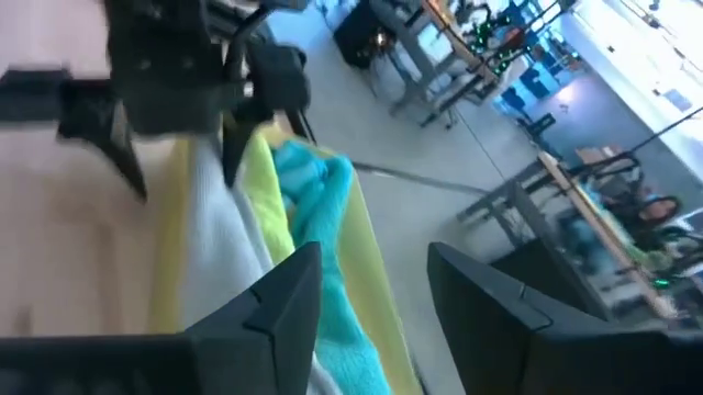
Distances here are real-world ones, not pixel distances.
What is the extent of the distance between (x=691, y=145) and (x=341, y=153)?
3.340 m

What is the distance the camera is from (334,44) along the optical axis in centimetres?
345.8

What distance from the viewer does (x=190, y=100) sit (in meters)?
0.182

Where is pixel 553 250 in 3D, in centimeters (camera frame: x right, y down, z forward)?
(120.4, 32.0, 209.6)

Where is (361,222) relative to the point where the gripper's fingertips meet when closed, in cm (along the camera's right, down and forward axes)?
(0.3, 0.9, 27.2)

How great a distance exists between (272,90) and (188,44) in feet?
0.219

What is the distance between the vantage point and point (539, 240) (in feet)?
7.053

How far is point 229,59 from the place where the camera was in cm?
19.1

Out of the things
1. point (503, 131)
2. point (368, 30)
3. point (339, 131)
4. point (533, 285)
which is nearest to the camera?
point (533, 285)

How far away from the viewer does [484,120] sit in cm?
464.0

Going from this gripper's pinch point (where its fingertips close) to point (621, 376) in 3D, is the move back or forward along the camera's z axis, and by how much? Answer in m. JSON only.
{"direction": "back", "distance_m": 0.067}

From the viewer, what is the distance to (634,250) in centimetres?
231.9

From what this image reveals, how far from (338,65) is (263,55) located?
3.203 m

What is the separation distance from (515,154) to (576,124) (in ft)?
2.390

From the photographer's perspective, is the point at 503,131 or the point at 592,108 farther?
the point at 503,131

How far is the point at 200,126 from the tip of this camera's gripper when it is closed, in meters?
0.139

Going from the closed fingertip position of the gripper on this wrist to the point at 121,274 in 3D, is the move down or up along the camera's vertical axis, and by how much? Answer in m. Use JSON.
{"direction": "down", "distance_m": 0.035}

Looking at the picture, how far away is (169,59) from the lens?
0.573ft

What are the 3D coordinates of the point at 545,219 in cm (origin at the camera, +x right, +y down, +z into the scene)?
(141.1, 16.8, 255.6)

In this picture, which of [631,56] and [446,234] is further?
[631,56]

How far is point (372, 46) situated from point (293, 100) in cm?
335.4

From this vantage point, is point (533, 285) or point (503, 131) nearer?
point (533, 285)

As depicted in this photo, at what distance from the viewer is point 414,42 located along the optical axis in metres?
3.252

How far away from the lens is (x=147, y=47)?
0.560ft

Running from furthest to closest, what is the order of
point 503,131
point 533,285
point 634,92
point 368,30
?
point 503,131, point 634,92, point 368,30, point 533,285

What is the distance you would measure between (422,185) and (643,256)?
1557 mm

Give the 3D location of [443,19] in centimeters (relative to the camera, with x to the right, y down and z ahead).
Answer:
(80.5, -152.2, 304.2)
